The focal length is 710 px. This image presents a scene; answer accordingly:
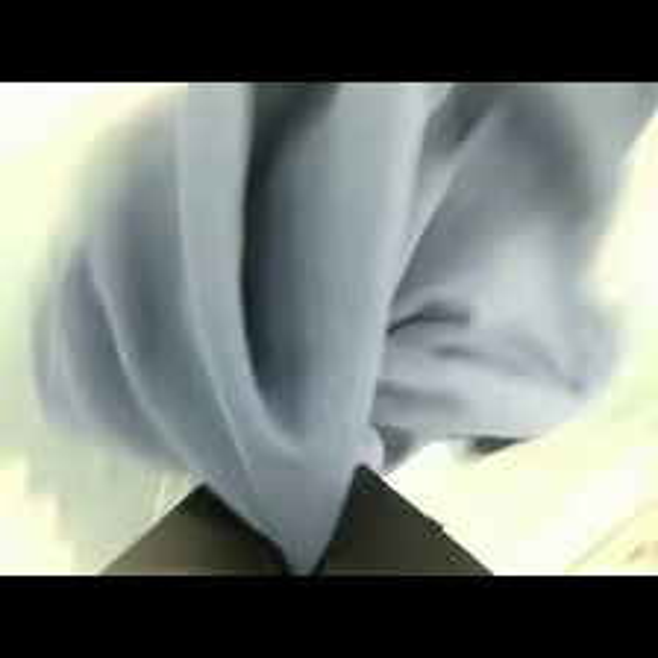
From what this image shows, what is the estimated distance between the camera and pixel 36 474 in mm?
278

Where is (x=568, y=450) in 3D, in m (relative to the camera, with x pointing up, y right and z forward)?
(-0.074, 0.176, 0.475)

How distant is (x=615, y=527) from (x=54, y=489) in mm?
411

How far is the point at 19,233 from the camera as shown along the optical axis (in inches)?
9.95

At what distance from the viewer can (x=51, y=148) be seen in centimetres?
25.1

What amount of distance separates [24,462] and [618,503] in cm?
42.2

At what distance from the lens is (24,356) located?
26.5cm

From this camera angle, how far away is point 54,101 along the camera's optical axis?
0.810ft

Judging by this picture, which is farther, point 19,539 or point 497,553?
point 497,553

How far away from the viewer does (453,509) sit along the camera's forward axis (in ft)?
1.38

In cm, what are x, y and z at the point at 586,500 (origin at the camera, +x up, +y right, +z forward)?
(-11.2, 19.5, 49.3)

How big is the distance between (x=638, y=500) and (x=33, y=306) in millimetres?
462

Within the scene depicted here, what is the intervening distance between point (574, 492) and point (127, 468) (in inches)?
12.72

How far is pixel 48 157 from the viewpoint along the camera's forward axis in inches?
9.90

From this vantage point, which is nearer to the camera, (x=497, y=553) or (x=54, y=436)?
(x=54, y=436)

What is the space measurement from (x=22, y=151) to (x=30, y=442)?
0.360 ft

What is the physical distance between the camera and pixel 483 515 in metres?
0.44

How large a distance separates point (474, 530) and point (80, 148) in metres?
0.32

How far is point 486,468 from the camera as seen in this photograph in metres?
0.43

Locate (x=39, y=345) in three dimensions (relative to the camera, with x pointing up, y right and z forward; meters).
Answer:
(-0.002, -0.101, 0.267)
